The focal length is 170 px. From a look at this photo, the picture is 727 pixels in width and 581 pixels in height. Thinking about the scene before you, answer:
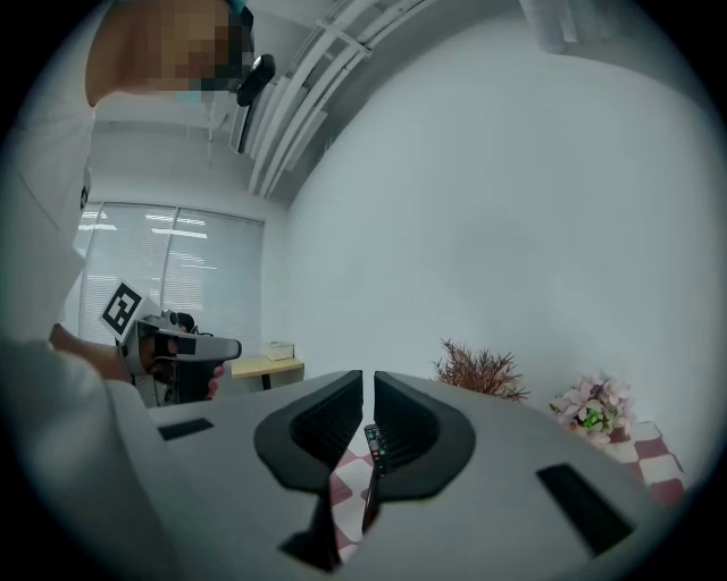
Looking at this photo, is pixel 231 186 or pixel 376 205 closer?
pixel 376 205

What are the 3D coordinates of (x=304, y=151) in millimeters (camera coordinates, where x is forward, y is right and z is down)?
(1690, -751, -1674)

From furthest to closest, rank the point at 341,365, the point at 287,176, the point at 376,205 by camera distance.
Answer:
the point at 287,176 → the point at 341,365 → the point at 376,205

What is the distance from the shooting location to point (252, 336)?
63.95 inches

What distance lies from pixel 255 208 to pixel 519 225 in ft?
8.03

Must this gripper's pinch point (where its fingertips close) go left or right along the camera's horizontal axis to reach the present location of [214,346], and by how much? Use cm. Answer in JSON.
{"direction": "left", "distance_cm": 17.2}

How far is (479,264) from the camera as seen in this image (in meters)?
0.43

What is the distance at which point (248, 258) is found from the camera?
1712mm

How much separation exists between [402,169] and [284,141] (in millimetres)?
1355

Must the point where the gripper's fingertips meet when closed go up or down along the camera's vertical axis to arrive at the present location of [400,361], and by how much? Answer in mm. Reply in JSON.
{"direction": "down", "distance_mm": 223}

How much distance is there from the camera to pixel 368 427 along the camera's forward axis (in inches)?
8.58

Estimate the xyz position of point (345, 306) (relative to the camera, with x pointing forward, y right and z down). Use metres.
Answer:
(0.914, -0.113, 0.095)

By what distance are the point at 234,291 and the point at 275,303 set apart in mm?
469

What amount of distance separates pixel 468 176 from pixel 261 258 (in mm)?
2066

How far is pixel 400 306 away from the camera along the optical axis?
639mm

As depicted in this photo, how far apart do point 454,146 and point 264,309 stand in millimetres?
2057

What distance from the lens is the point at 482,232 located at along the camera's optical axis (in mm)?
425

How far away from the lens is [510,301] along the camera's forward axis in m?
0.36

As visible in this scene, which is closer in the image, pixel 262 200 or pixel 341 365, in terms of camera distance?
pixel 341 365

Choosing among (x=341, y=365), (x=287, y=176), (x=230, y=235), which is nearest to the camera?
(x=341, y=365)

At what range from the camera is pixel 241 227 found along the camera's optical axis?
168.6cm

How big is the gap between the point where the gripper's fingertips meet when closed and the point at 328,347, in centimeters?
101.0

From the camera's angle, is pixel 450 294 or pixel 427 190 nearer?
pixel 450 294

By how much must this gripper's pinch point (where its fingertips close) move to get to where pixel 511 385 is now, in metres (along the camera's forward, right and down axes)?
(0.194, 0.346, 0.172)

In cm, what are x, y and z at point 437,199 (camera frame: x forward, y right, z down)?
(53.2, 24.6, -31.3)

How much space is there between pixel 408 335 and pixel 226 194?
2.45 meters

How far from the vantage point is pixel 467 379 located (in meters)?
0.38
